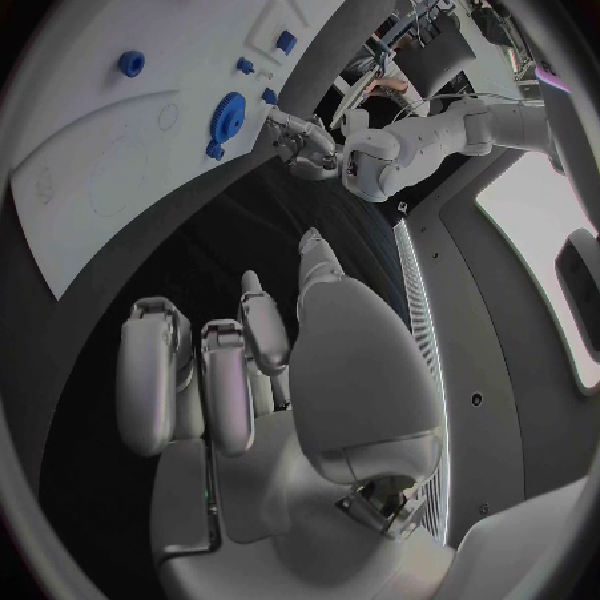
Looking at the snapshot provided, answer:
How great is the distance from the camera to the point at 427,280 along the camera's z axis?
71.65 inches

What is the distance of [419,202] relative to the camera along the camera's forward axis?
100.79 inches

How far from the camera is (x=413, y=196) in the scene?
100.49 inches

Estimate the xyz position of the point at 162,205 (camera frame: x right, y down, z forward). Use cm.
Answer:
(-18.8, -10.5, 19.2)

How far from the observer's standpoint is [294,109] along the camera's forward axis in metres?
0.39

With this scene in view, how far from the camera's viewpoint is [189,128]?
0.464ft

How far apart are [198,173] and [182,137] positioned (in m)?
0.08

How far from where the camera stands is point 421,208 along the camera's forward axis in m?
2.47

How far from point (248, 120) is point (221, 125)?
0.306 ft

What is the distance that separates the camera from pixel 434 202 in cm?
223.7

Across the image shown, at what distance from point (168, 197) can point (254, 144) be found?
0.24 metres

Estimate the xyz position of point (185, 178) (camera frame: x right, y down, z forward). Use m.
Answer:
(-0.157, -0.133, 0.196)

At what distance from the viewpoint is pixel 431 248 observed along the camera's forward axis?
1966mm

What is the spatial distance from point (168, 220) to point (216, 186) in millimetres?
134

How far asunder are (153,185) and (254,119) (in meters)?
0.21

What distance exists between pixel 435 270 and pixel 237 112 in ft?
7.65

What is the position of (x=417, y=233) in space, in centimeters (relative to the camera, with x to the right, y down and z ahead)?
(178.1, -82.2, 232.8)

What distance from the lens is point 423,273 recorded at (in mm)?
1912
